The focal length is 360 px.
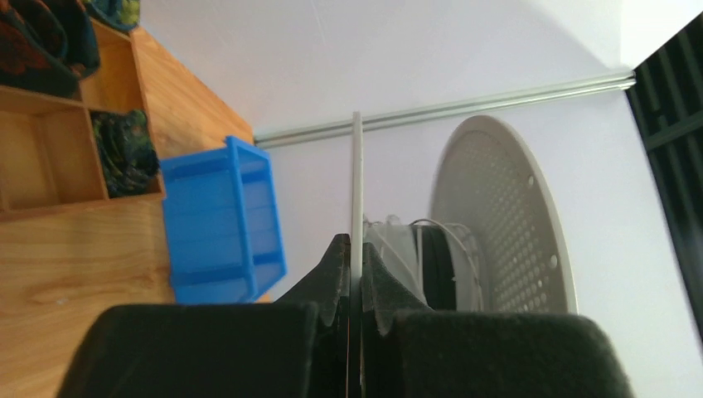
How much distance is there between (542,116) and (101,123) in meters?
0.93

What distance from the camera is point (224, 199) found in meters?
0.46

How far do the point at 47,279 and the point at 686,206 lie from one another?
2.96 m

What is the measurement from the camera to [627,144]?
0.89 meters

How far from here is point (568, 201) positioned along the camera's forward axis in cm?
87.8

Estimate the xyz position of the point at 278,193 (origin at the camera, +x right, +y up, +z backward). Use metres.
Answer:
(-0.206, 0.024, -0.935)

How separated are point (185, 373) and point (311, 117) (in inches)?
34.87

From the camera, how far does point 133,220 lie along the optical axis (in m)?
0.41

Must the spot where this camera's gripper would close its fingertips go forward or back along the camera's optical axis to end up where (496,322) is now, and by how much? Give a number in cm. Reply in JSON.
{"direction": "back", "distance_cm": 11.5}

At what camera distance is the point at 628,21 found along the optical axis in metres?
0.66

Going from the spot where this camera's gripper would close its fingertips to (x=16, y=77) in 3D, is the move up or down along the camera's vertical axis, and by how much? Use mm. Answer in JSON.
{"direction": "up", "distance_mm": 104}

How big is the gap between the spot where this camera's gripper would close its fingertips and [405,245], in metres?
0.03

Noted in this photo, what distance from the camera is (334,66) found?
67.0cm

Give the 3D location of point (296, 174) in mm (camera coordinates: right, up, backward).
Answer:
(-161, 73, -938)

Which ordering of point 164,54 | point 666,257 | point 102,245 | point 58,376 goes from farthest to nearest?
point 666,257 → point 164,54 → point 102,245 → point 58,376

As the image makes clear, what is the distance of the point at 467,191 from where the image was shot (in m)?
0.18

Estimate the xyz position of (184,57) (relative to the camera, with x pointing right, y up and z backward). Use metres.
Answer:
(-0.279, 0.233, -0.570)

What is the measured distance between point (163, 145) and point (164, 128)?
29 mm

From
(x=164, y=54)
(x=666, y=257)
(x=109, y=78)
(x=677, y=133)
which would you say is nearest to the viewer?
(x=109, y=78)

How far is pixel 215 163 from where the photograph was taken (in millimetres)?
455

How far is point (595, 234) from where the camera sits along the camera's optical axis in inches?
33.97

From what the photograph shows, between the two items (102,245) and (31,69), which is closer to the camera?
(31,69)

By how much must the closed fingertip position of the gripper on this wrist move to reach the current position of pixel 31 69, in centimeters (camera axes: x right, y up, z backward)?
(-21.9, 10.9, -9.0)

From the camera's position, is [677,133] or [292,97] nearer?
[292,97]

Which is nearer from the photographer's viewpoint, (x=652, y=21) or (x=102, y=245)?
(x=102, y=245)

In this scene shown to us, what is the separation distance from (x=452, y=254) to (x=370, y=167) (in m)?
0.77

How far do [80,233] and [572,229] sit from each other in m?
0.95
